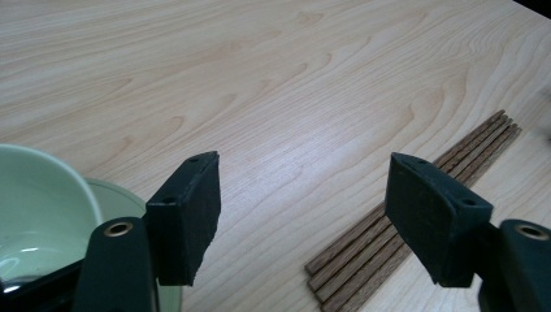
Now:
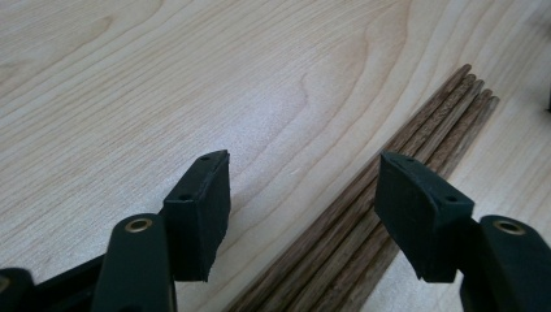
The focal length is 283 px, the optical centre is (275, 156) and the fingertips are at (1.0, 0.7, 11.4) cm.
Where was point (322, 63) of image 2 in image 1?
[419, 99]
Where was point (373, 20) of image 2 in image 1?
[446, 81]
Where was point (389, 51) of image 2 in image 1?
[456, 97]
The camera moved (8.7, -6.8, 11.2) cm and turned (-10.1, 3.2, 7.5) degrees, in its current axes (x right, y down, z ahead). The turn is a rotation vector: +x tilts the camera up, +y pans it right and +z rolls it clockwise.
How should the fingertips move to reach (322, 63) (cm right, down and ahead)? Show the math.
Same point in image 1: (419, 99)
Lens distortion: small
With the camera's turn undone = (419, 99) rotated by (10.1, -3.2, -7.5) degrees = (395, 29)
Parallax in x = 395 - 322 = 73 px
Pixels from centre = 395 - 275 = 120 px
Depth = (focal length × move right - pixels from centre × move ahead) / parallax = (283 × 8.7 - 120 × 11.2) / 73 = (2462.1 - 1344) / 73 = 1118.1 / 73 = 15.3 cm
Right of the camera = (x - centre x) × depth / focal length = (322 - 275) × 15.3 / 283 = 2.5 cm
Down from the camera = (y - centre y) × depth / focal length = (63 - 156) × 15.3 / 283 = -5.0 cm
Offset = (right, down, depth) - fingertips = (2.5, -5.0, 15.3) - (1.0, 0.7, 11.4) = (1.5, -5.7, 3.9) cm
Between the fingers? no
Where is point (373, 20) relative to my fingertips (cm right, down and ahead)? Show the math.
Same point in image 1: (446, 81)
Lens distortion: small
With the camera's turn undone = (446, 81) rotated by (10.1, -3.2, -7.5) degrees = (422, 6)
Parallax in x = 422 - 373 = 49 px
Pixels from centre = 422 - 275 = 147 px
Depth = (focal length × move right - pixels from centre × move ahead) / parallax = (283 × 8.7 - 147 × 11.2) / 49 = (2462.1 - 1646.4) / 49 = 815.7 / 49 = 16.6 cm
Right of the camera = (x - centre x) × depth / focal length = (373 - 275) × 16.6 / 283 = 5.7 cm
Down from the camera = (y - centre y) × depth / focal length = (20 - 156) × 16.6 / 283 = -8.0 cm
Offset = (right, down, depth) - fingertips = (5.7, -8.0, 16.6) - (1.0, 0.7, 11.4) = (4.7, -8.7, 5.2) cm
Between the fingers? no
